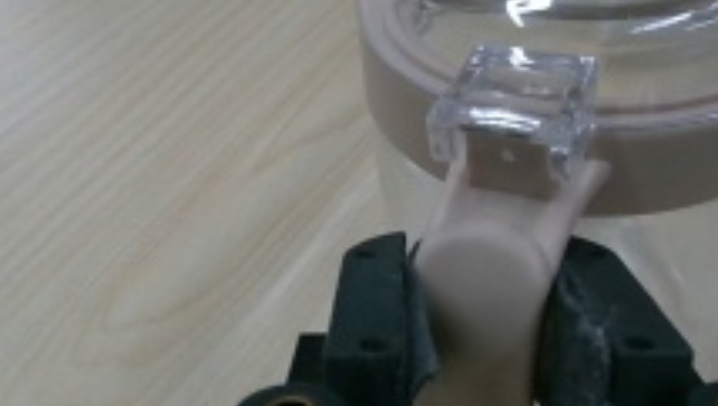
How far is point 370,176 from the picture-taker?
0.24 metres

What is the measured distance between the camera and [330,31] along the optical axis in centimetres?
30.9

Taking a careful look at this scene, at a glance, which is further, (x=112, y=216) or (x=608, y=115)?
(x=112, y=216)

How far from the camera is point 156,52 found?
0.31m

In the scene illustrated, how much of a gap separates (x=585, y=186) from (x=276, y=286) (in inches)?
5.42

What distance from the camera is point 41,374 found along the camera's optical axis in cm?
19.2

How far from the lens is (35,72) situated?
0.31 meters

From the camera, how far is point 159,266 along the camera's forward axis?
217 millimetres

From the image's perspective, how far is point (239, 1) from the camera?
1.102 ft

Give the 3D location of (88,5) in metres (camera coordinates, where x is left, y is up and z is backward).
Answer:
(0.123, 0.090, -0.347)

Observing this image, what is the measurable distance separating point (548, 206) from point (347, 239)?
141 millimetres

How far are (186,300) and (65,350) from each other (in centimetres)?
3.3

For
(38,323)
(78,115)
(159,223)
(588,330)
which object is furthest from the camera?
(78,115)

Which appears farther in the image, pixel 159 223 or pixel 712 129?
pixel 159 223

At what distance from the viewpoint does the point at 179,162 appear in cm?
25.3

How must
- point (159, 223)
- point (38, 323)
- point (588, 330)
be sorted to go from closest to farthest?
1. point (588, 330)
2. point (38, 323)
3. point (159, 223)

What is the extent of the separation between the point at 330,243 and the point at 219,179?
51 mm

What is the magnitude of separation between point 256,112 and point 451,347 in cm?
20.1

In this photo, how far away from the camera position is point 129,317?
203mm

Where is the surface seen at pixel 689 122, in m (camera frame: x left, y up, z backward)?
(-0.037, 0.009, -0.078)

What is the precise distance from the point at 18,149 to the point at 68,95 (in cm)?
3.3

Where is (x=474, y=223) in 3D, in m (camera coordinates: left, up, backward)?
(-0.012, -0.002, -0.075)

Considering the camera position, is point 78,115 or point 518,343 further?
point 78,115
